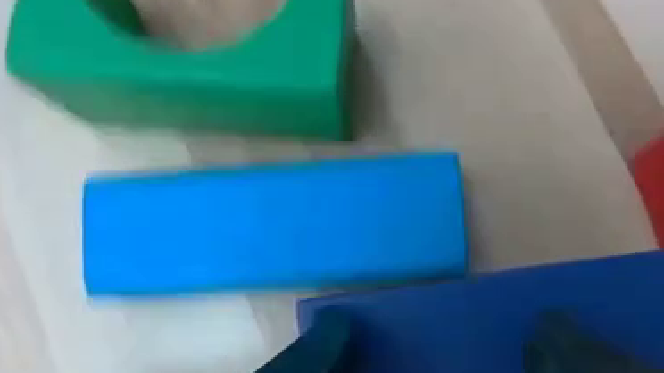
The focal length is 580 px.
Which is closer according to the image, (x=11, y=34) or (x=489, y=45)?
(x=11, y=34)

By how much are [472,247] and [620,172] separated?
0.039 meters

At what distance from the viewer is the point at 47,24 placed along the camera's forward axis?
0.365 ft

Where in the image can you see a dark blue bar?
[522, 327]

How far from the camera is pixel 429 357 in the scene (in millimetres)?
105

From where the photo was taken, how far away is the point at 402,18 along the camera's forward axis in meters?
0.139

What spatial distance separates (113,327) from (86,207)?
28mm

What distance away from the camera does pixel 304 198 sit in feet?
0.377

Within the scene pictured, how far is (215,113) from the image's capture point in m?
0.121

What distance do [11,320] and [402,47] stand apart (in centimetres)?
10.6

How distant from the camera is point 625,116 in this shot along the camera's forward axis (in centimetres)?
13.0

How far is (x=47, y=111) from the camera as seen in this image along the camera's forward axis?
139 mm

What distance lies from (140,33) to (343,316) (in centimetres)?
8.5

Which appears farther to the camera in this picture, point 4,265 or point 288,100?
point 4,265

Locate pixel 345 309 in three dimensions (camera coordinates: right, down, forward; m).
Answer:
(0.003, 0.023, 0.108)

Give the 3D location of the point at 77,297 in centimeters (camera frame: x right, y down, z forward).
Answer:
(-5.5, 2.4, 12.9)

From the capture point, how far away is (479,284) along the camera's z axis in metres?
0.108
